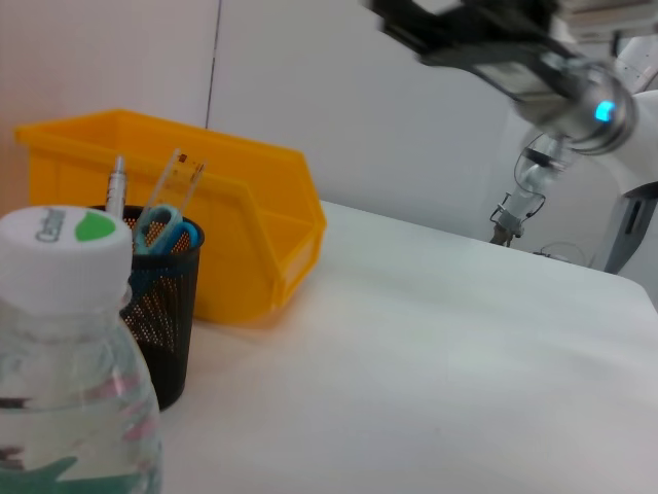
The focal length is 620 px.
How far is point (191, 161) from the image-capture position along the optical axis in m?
0.579

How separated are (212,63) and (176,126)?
1.053 ft

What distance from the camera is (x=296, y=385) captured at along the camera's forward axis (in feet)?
1.414

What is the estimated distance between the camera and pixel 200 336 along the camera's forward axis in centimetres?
47.0

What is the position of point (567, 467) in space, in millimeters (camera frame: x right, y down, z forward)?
(155, 138, 400)

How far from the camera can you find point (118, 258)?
0.157 meters

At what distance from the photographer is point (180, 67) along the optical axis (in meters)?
0.780

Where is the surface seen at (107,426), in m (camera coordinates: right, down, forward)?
(-0.056, 0.046, 0.165)

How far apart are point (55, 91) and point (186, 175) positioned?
0.722 ft

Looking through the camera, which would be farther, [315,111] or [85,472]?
[315,111]

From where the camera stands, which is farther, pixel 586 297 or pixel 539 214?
pixel 539 214

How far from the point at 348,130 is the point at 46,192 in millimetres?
456

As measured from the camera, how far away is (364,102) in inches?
32.68

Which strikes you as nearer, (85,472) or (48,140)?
(85,472)

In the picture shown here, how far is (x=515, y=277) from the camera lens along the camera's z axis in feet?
2.306

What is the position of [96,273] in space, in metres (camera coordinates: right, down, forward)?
(-0.054, 0.006, 0.151)

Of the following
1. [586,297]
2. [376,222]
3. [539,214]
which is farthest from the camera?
[539,214]

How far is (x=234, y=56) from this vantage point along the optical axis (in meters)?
0.855

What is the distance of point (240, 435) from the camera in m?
0.373

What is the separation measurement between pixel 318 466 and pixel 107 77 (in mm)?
459

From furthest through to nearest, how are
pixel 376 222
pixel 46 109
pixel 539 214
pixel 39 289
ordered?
pixel 539 214
pixel 376 222
pixel 46 109
pixel 39 289

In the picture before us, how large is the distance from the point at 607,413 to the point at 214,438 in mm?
294

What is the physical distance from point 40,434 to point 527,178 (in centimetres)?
189.3
